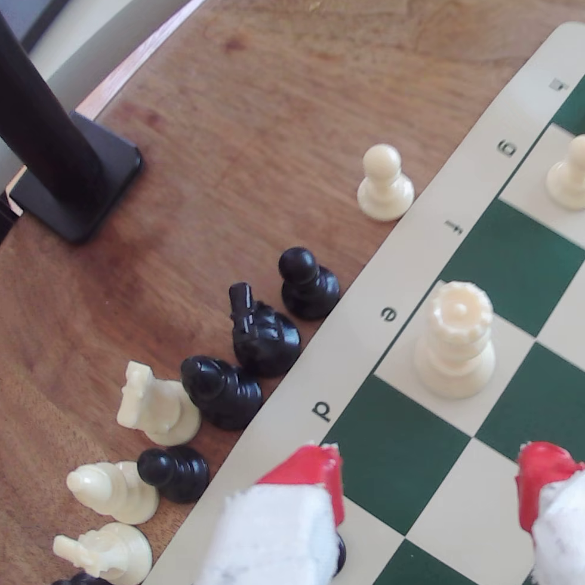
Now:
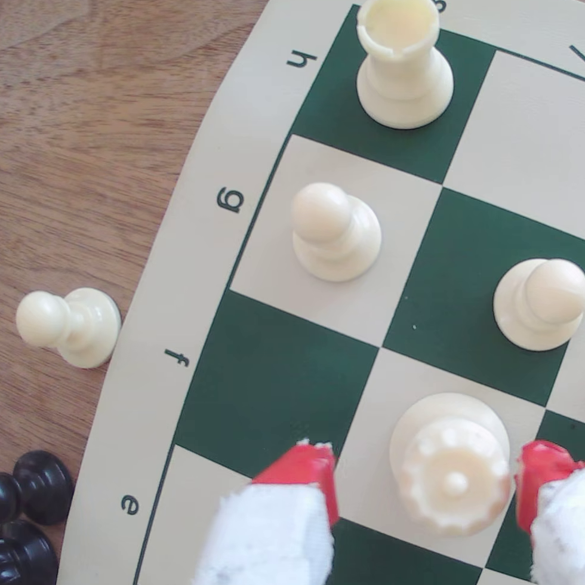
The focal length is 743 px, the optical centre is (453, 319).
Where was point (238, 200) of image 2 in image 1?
[512, 150]
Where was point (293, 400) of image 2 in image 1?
[528, 269]
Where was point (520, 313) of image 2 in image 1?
out of view
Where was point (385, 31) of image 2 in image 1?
out of view
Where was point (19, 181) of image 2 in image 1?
[341, 97]
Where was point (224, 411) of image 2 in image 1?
[478, 267]
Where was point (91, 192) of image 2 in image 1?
[403, 119]
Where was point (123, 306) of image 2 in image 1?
[416, 191]
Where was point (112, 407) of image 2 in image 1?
[392, 249]
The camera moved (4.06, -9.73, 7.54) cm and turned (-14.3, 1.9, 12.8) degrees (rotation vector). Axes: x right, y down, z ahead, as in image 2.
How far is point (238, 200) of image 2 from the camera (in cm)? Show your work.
Same point in image 1: (512, 150)
Lens distortion: too large to triangulate
Estimated depth ≈ 16.0 cm
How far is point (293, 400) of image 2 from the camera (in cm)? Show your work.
Same point in image 1: (528, 269)
Lens distortion: small
With the camera's turn undone = (528, 269) rotated by (14.3, -1.9, -12.8) degrees = (472, 64)
Disparity in y = 64 - 400 = -336 px
Pixels from centre = 64 - 319 = -255 px
Depth = (focal length · move down - pixels from centre · move ahead) / disparity = (743 · (-9.73) - (-255) · 7.54) / (-336) = (-7229.39 - (-1922.7)) / (-336) = -5306.69 / (-336) = 15.8 cm
